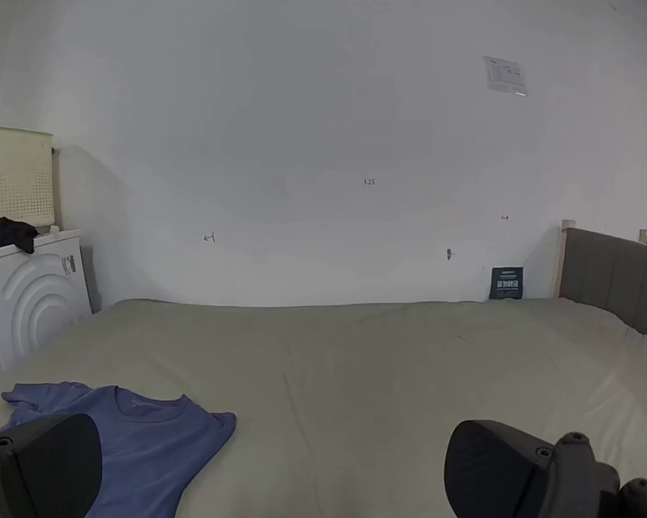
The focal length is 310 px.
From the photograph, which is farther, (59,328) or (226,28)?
(226,28)

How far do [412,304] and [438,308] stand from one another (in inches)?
4.03

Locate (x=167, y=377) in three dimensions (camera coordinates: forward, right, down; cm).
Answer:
(60.9, -35.5, 27.4)

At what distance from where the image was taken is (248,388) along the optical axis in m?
0.596

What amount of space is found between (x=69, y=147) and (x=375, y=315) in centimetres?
158.3

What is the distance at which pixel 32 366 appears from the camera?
0.543m

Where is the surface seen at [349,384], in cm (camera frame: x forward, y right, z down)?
(62.9, 6.2, 26.9)

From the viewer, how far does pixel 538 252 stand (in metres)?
1.216

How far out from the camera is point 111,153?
3.613 ft

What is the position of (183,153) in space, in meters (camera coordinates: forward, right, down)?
(1.119, -0.558, -0.441)

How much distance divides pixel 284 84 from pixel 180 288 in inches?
37.48

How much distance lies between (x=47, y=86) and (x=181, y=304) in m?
1.423

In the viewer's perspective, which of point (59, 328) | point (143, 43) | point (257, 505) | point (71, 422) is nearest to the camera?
point (71, 422)

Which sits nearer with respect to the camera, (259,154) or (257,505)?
(257,505)

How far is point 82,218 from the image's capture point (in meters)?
1.146

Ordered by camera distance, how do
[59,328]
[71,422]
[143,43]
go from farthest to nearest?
[143,43] → [59,328] → [71,422]

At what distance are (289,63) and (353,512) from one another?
4.443 feet

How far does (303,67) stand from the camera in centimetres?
107.3

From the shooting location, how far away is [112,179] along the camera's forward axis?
1.123 m

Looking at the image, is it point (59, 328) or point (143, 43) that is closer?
point (59, 328)

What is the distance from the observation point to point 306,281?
3.980ft

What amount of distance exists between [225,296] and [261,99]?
0.815 metres

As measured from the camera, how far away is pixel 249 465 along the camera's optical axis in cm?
39.0
